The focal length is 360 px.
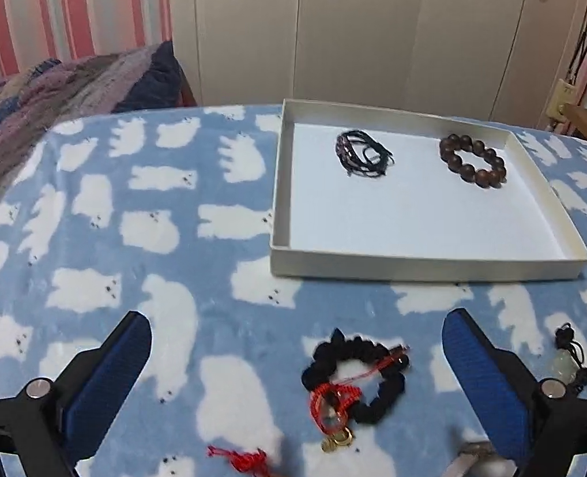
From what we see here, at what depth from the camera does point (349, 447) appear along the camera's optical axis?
200mm

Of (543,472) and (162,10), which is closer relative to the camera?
(543,472)

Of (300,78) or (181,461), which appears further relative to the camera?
(300,78)

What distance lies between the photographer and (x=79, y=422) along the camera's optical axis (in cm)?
6.4

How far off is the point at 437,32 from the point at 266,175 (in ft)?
3.323

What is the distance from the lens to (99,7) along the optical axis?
125.5 centimetres

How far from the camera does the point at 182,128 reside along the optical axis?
0.415m

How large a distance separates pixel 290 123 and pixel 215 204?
0.540 feet

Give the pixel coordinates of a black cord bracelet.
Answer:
(362, 153)

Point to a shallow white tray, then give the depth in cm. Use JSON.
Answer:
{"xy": [422, 264], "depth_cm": 26.9}

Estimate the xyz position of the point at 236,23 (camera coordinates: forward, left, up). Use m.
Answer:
(0.939, 0.177, 0.652)

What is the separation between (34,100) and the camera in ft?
3.026

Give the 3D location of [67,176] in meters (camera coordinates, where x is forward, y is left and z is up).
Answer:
(0.345, 0.259, 0.067)

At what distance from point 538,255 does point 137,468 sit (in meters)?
0.408

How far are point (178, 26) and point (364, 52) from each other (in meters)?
0.607

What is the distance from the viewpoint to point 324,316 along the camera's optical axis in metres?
0.265

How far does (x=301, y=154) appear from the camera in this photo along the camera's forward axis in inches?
15.55

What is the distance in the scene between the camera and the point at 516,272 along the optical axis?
0.280 m

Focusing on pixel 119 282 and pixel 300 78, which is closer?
pixel 119 282

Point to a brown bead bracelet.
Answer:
(472, 162)
